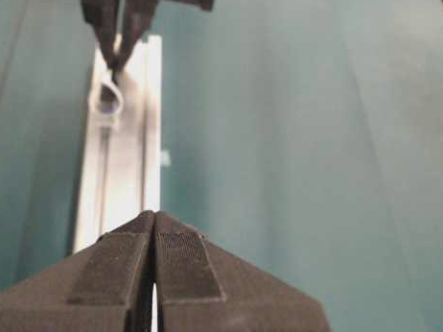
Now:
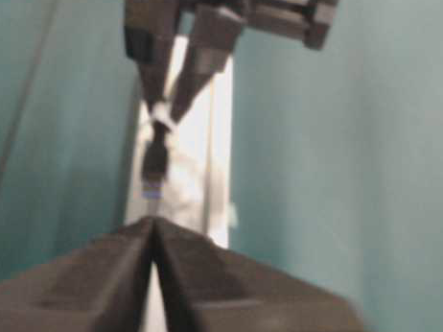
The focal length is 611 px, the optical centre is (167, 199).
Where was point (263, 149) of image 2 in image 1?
[188, 109]
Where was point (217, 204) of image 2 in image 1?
[151, 143]
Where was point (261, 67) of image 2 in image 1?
[185, 52]
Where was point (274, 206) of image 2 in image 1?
[197, 147]
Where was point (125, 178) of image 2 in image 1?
[83, 136]
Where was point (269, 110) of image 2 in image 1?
[192, 82]
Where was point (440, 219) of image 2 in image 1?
[323, 147]
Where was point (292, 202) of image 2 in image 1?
[211, 144]
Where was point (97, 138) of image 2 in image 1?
[60, 110]
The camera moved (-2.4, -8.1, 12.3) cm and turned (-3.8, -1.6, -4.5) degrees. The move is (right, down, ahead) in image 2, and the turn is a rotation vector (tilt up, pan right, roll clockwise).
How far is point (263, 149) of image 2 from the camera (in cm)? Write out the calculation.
Match in image 1: (188, 109)
Lens distortion: small
With the camera's turn undone = (188, 109) rotated by (3.8, 1.6, 4.5) degrees = (214, 70)
Disparity in y = 70 - 149 = -79 px
Pixels from centre = 70 - 199 = -129 px
Depth = (focal length · move down - pixels from centre · move ahead) / disparity = (611 · (-8.1) - (-129) · 12.3) / (-79) = (-4949.1 - (-1586.7)) / (-79) = -3362.4 / (-79) = 42.6 cm
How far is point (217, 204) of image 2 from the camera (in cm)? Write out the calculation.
Match in image 1: (151, 143)
Lens distortion: small
With the camera's turn undone = (151, 143) rotated by (3.8, 1.6, 4.5) degrees = (174, 101)
Disparity in y = 101 - 204 = -103 px
Pixels from centre = 101 - 199 = -98 px
Depth = (focal length · move down - pixels from centre · move ahead) / disparity = (611 · (-8.1) - (-98) · 12.3) / (-103) = (-4949.1 - (-1205.4)) / (-103) = -3743.7 / (-103) = 36.3 cm
